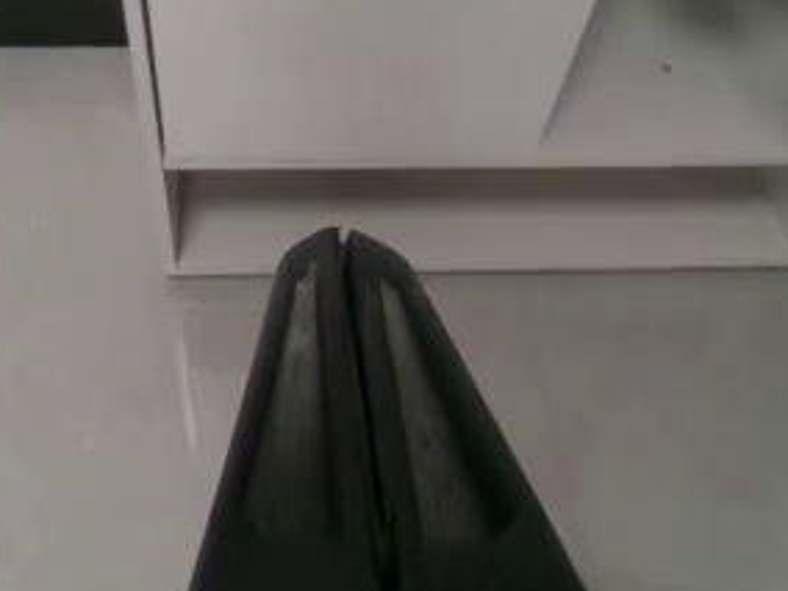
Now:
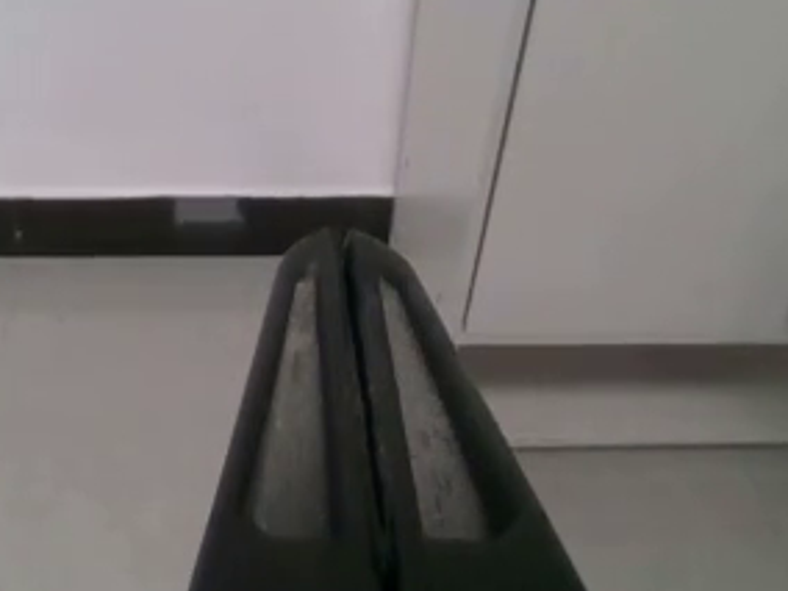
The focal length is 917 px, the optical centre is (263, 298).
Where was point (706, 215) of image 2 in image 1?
[419, 16]
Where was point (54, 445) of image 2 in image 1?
out of view
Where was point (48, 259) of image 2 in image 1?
out of view
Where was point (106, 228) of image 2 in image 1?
out of view
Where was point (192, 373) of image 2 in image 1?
out of view
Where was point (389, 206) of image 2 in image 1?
out of view
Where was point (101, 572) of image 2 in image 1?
out of view
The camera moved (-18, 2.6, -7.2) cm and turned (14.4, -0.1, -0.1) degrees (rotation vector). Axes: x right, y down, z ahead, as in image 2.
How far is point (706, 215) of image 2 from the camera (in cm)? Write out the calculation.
In image 1: (419, 16)
Lens distortion: small
With the camera's turn undone = (419, 16) rotated by (-14.4, 0.1, 0.1) degrees = (414, 255)
Shift in x = 414 - 706 = -292 px
Pixels from centre = 414 - 263 = 151 px
Depth = (focal length × move right - pixels from centre × move ahead) / shift = (917 × (-18) - 151 × (-7.2)) / (-292) = (-16506 - (-1087.2)) / (-292) = -15418.8 / (-292) = 52.8 cm
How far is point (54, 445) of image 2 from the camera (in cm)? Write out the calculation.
In image 1: out of view, so can't triangulate
Depth by eye ≈ 66.2 cm
